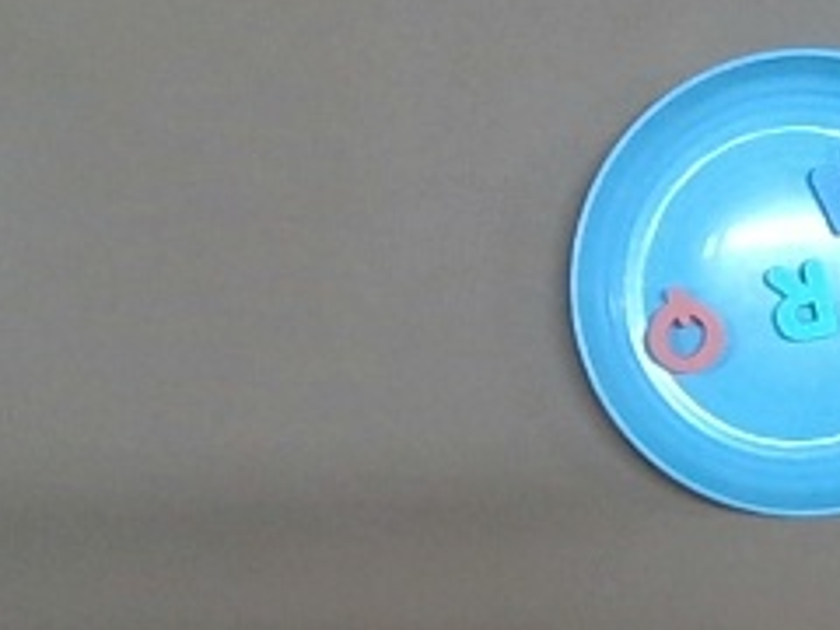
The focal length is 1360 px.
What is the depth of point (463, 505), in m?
0.606
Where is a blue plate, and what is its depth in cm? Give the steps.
Position in the image: (806, 243)
Edges: (803, 50), (803, 512)
Size in the image = 512 − 50 = 462 px
Actual size ≈ 19.5 cm
Depth = focal length × actual size ÷ size in the image = 1360 × 19.5 ÷ 462 = 57.4 cm
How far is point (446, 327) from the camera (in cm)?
59.9
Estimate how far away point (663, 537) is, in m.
0.606
